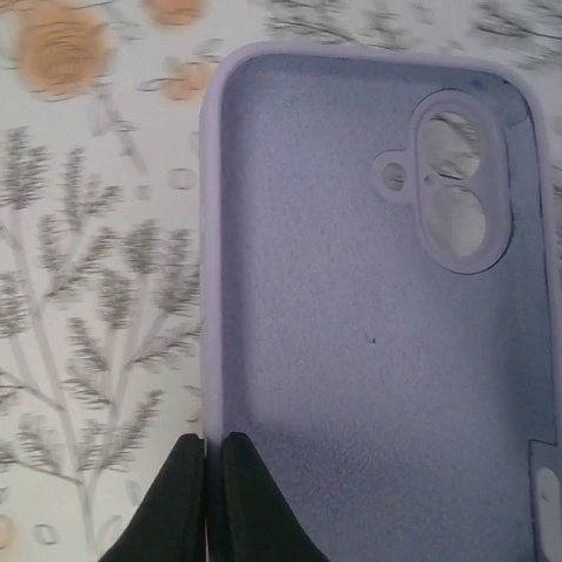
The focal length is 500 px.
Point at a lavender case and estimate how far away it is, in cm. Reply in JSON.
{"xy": [381, 365], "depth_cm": 13.0}
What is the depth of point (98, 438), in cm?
13.8
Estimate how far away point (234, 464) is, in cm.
7.8
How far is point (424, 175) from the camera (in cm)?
14.3
